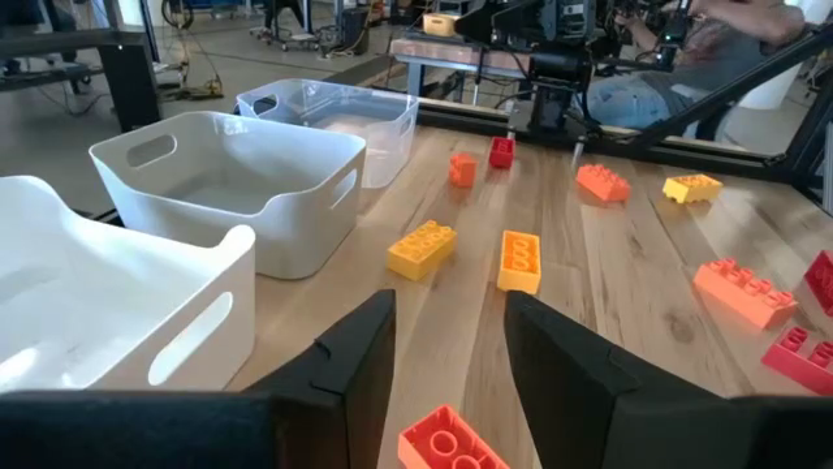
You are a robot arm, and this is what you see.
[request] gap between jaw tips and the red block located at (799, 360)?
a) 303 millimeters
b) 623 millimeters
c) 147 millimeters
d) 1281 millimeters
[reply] a)
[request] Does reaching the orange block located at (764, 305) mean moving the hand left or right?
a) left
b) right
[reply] b)
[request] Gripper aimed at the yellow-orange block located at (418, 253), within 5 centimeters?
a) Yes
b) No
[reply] b)
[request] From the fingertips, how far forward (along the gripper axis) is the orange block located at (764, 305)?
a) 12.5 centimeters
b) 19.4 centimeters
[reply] b)
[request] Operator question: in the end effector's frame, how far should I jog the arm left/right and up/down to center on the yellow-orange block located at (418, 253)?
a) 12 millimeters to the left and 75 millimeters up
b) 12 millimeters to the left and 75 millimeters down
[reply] b)
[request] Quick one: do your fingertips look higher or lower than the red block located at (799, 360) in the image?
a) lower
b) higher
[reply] b)
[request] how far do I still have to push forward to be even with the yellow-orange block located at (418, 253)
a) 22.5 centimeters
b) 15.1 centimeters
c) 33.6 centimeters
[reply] a)
